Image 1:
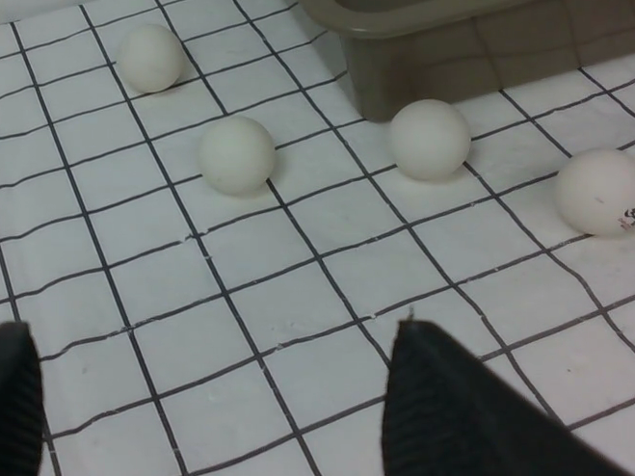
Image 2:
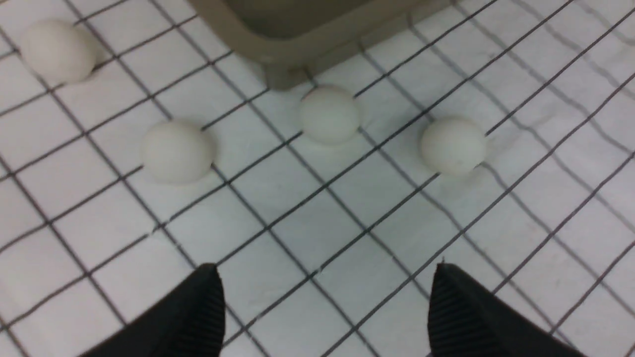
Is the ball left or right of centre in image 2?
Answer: right
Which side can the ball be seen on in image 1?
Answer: right
